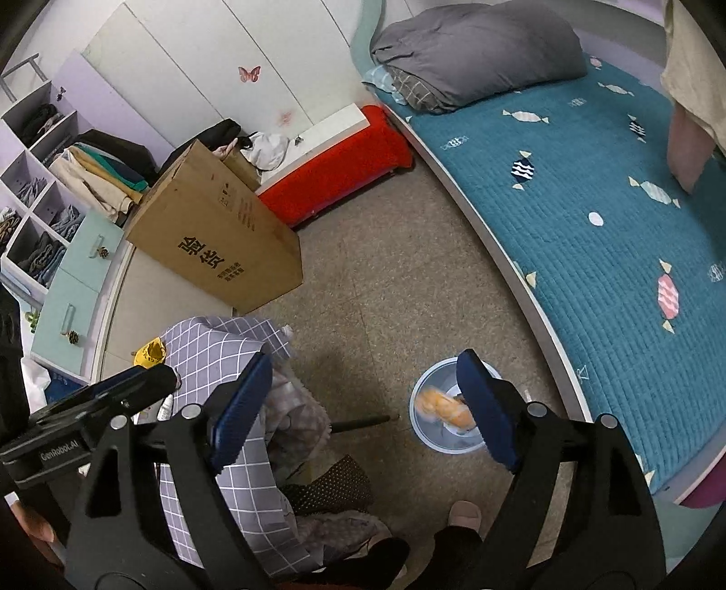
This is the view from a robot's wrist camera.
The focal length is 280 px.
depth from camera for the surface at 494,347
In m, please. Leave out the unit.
0.856
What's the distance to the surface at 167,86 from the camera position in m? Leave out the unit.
0.940
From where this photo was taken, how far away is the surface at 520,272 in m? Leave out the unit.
0.532
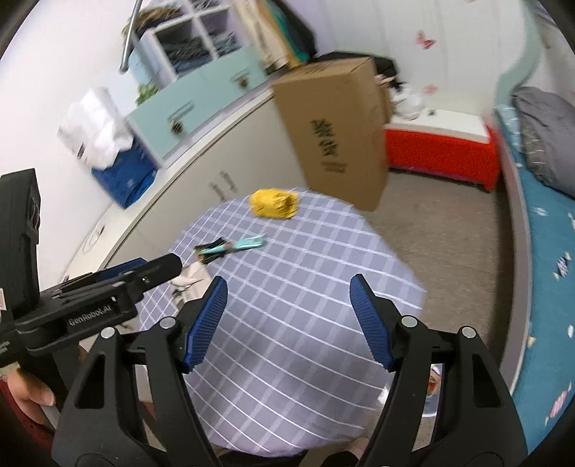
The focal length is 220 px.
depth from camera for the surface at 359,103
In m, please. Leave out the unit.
0.809
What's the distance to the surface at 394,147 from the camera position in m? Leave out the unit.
1.211
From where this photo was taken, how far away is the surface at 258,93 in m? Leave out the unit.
1.045
